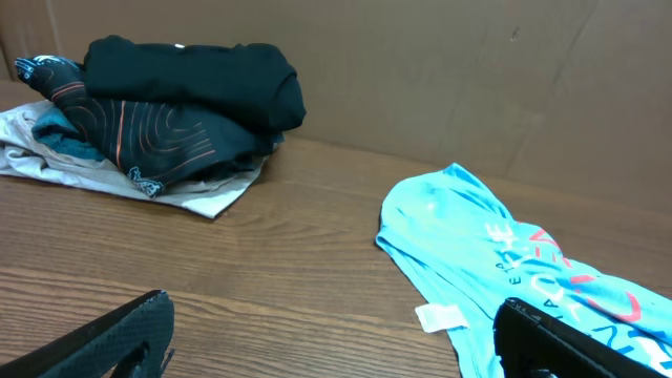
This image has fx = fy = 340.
<question>Is it the cloth at (238,79) or the white label at (439,316) that's farther from the camera? Return JSON.</question>
<answer>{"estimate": "cloth"}</answer>
<question>How wide do my fingers need to spread to hold the white label at (439,316), in inches? Return JSON.</question>
<answer>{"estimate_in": 1.0}</answer>
<question>What's the length of the vector from the blue fabric at (57,134) to the white label at (439,316), in inches? Return JSON.</question>
<answer>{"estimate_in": 16.8}</answer>
